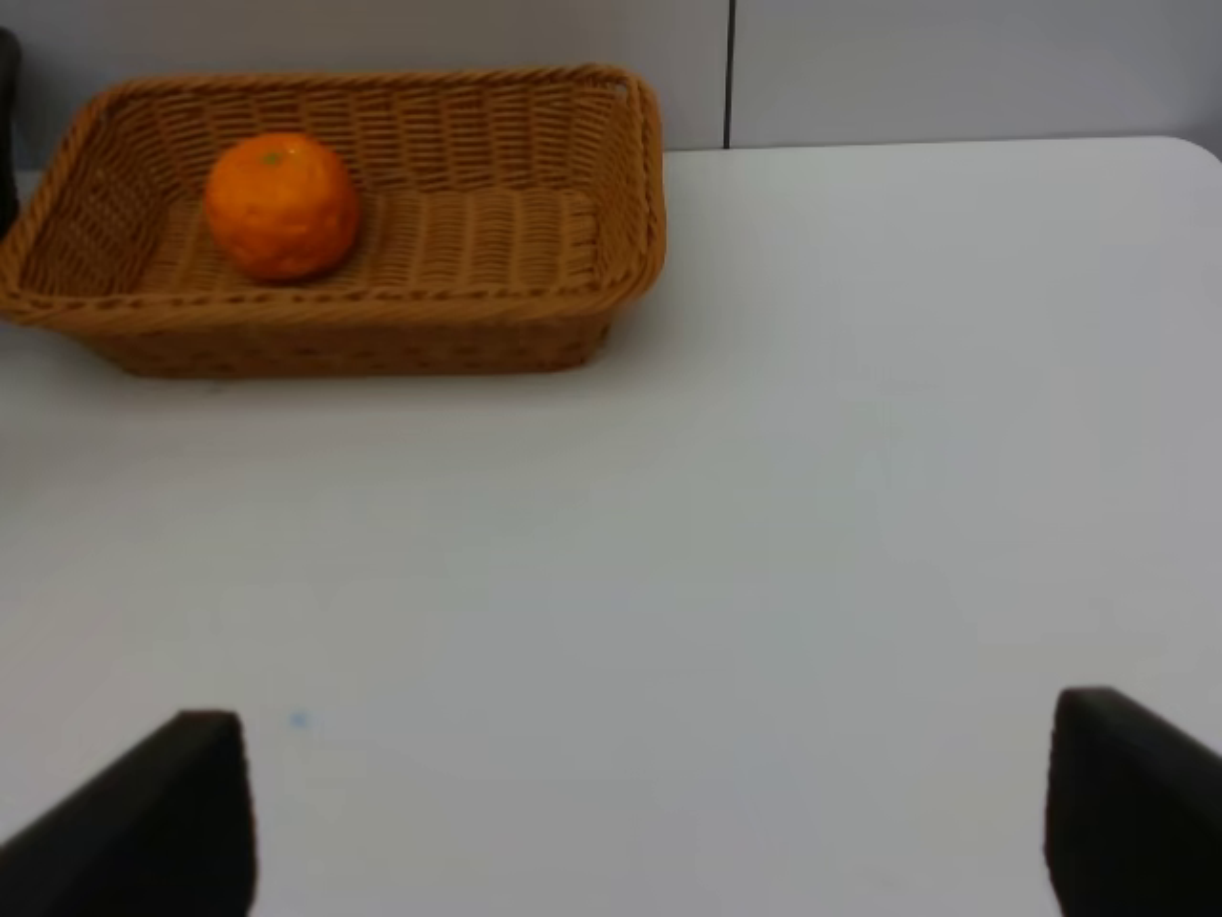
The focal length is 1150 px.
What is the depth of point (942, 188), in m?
0.647
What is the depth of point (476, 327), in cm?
50.3
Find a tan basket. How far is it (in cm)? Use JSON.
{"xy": [510, 182], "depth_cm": 63.8}
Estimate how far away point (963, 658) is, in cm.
43.8
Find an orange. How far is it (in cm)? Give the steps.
Location: (281, 205)
Edges: (205, 207), (358, 207)
Size in the image = 358 − 205 = 153 px
Physical size ≈ 7.3 cm
Distance from the camera = focal length × physical size / size in the image = 1150 × 7.3 / 153 = 54.9 cm
